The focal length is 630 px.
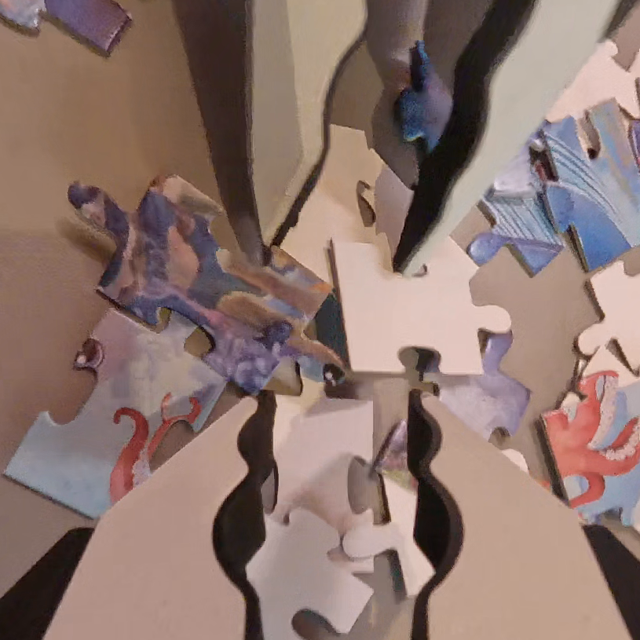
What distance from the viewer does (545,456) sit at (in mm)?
190

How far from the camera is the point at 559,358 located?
20.0 centimetres

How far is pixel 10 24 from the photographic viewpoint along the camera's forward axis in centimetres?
17.7

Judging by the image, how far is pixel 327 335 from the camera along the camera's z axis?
17.0 centimetres

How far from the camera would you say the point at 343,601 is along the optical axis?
0.509 ft

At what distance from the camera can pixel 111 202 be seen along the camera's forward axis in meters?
0.17

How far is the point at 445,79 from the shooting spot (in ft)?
0.59

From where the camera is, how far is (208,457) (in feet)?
0.35
